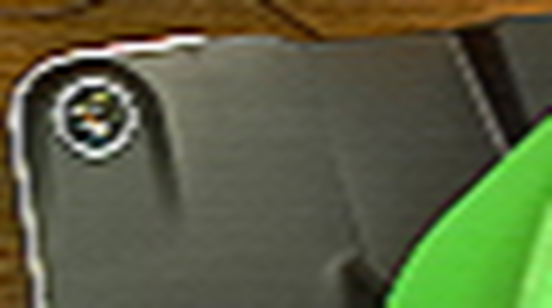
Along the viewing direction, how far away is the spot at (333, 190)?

About 497 mm from the camera.

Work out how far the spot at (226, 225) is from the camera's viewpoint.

That's 467 mm.

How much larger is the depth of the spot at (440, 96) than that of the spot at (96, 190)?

About 165 mm further away.

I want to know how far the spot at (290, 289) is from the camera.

Approximately 458 mm.

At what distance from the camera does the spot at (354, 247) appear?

The depth is 482 mm.

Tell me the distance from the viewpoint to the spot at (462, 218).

Looks like 146 mm.

